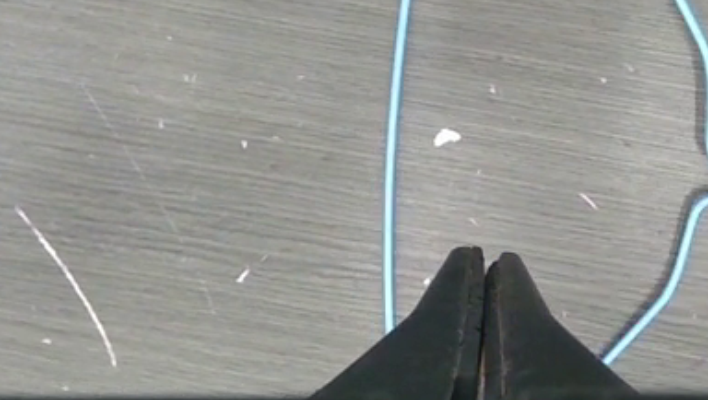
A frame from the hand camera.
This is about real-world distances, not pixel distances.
Any idea how far the spot at pixel [456, 59] is from the spot at pixel [222, 292]? The distance is about 142 mm.
Report the depth value at the spot at pixel [377, 32]. Maybe 319 mm.
Estimate the distance between the camera and the spot at pixel [24, 317]. The depth is 377 mm.
the depth at the spot at pixel [224, 347]? It's about 366 mm away.
Tell me how far into the scene the spot at pixel [574, 371] sits, measured from the camera. The depth is 86 mm.
How far is the spot at pixel [98, 126] from where the picture was taken? Depth: 348 mm.
Does the gap between the lens and the spot at pixel [222, 292] exceed 500 mm? No
The spot at pixel [456, 59] — depth? Looks like 316 mm.
